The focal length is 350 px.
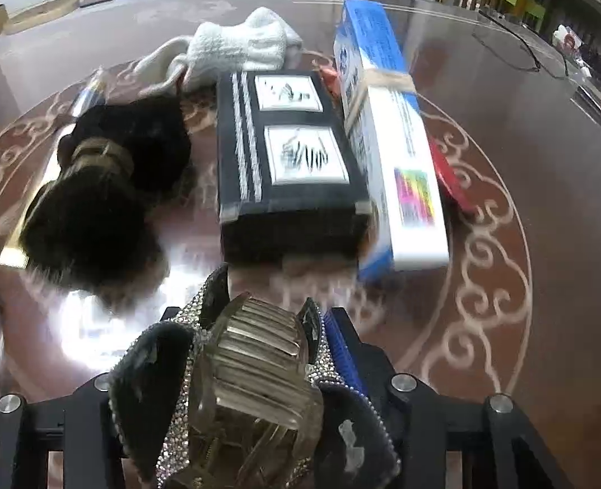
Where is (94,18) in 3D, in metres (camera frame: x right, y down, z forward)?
(-0.236, -0.271, 0.290)

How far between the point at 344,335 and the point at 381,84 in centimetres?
9.7

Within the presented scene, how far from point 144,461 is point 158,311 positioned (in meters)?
0.072

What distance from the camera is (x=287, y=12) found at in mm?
306

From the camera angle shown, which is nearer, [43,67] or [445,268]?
[445,268]

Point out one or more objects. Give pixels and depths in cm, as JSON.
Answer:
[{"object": "red packet", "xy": [451, 176], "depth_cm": 15.2}, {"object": "white sock", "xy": [238, 47], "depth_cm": 17.6}, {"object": "rhinestone bow hair clip", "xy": [244, 401], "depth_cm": 7.1}, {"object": "black box", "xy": [289, 154], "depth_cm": 13.1}]

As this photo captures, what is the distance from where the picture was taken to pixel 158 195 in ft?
0.509

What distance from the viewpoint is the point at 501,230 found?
0.564 ft

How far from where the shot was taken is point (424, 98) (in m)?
0.233

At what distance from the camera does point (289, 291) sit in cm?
13.8

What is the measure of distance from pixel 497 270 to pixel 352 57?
0.127 metres

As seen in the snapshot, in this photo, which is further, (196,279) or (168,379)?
(196,279)

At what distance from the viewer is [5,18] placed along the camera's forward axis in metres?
1.416

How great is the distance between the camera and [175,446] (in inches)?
2.46

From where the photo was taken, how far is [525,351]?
13.4 centimetres

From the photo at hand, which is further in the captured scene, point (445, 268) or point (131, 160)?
point (445, 268)

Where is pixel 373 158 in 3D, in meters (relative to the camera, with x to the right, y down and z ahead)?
(0.028, -0.032, 0.124)

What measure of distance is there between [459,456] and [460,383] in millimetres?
31
